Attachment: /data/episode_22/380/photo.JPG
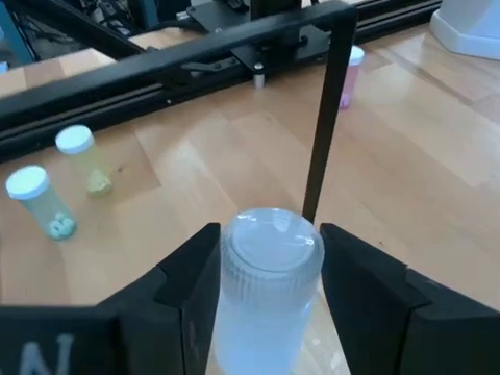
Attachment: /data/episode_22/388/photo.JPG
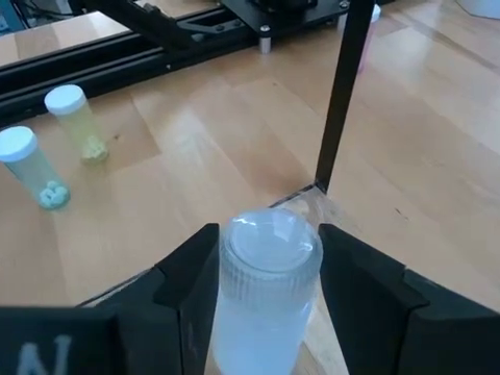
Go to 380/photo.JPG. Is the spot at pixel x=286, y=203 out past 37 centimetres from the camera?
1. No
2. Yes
1. No
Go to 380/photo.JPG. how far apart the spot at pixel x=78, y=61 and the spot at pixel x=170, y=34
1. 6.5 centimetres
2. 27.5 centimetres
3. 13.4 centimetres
3. 13.4 centimetres
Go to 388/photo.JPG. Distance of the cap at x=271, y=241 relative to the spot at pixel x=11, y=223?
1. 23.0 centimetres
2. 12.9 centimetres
1. 23.0 centimetres
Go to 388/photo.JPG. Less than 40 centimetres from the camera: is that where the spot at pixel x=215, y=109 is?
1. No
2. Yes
2. Yes
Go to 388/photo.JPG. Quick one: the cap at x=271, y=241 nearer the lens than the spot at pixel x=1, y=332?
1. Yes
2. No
2. No
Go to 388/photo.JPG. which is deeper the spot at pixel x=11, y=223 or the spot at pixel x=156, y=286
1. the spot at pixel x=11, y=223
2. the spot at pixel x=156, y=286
1. the spot at pixel x=11, y=223
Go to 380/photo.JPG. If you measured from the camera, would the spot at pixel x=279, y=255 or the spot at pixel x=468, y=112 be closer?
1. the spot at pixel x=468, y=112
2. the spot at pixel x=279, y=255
2. the spot at pixel x=279, y=255
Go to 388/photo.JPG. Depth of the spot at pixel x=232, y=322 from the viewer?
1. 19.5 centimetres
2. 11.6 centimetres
2. 11.6 centimetres
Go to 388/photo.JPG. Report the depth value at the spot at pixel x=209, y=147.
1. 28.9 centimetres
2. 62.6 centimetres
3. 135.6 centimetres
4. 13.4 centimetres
1. 28.9 centimetres
